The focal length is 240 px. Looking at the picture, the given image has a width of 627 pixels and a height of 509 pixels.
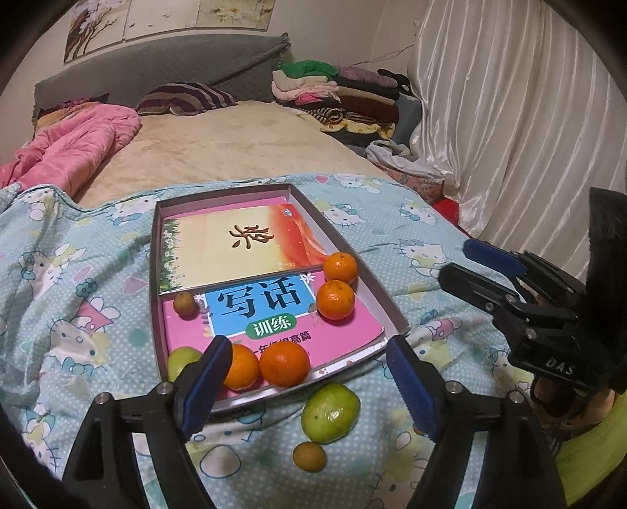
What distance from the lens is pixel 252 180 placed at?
436 millimetres

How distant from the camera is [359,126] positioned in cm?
142.3

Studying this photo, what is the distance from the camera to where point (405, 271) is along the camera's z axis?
1.015 ft

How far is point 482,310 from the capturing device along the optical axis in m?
0.11

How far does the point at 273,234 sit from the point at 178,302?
157mm

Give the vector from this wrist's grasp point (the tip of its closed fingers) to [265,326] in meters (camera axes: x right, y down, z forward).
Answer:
(-0.045, 0.017, 0.099)

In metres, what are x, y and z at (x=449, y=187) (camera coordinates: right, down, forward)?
(0.912, -0.569, 1.326)

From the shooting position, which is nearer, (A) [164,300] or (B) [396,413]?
(B) [396,413]

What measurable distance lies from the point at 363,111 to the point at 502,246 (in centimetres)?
131.8

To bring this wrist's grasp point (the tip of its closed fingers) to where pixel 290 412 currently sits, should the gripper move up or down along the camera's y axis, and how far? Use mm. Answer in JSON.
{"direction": "down", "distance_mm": 79}

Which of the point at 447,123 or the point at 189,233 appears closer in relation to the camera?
the point at 189,233

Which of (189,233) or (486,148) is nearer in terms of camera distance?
(189,233)

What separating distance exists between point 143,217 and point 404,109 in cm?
188.2

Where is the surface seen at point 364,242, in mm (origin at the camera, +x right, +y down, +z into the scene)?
(79, -46, 352)

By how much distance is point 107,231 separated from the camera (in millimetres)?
270

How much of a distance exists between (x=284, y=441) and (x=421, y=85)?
7.015 ft

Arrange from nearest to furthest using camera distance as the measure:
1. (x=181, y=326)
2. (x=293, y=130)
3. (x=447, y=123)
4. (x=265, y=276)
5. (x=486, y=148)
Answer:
1. (x=181, y=326)
2. (x=265, y=276)
3. (x=293, y=130)
4. (x=486, y=148)
5. (x=447, y=123)

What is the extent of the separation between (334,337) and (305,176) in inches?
13.78

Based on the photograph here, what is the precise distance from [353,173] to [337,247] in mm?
351

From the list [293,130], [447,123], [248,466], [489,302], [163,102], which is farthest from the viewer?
[447,123]

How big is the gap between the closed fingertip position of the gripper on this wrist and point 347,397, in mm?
79

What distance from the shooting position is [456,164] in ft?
4.25

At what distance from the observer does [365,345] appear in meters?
0.23

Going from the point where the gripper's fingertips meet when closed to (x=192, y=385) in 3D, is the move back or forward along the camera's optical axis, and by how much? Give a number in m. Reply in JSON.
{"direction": "back", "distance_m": 0.056}

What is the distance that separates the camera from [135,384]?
15.2 centimetres

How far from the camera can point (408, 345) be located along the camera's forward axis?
10.4 centimetres

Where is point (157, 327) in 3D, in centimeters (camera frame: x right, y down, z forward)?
(-13.9, 4.9, 18.3)
